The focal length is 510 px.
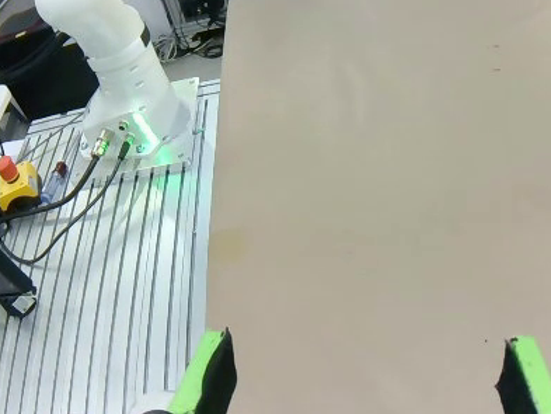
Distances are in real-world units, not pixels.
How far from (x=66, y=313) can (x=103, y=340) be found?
0.088 metres

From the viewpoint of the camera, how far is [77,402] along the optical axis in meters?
0.644

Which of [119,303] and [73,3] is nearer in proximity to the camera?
[73,3]

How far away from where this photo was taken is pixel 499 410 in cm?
39.4

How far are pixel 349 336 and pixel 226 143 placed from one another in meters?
0.324

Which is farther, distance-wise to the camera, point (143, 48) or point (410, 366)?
point (143, 48)

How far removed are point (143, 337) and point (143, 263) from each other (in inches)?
4.98

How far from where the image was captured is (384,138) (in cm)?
62.2

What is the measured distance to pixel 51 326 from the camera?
72.7cm

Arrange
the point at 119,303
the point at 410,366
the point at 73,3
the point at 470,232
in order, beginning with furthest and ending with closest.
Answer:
the point at 119,303 > the point at 73,3 > the point at 470,232 > the point at 410,366

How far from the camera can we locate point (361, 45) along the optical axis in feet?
2.476

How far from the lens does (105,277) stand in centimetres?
76.5

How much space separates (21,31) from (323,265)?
2.127m

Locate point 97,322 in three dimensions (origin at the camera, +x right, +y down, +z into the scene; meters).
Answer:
(-0.271, 0.173, 0.719)

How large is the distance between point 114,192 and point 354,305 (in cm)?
53.9

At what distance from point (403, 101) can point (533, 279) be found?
1.009 feet

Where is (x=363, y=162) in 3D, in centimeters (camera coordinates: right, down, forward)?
(10.7, -5.5, 60.7)

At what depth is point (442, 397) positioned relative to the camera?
0.416 metres

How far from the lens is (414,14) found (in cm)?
78.0

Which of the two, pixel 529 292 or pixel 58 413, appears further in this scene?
pixel 58 413

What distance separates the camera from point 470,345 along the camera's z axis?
1.440 feet

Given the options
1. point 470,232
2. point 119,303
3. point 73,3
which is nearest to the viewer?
point 470,232

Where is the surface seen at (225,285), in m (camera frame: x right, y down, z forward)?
(-0.056, 0.085, 0.544)
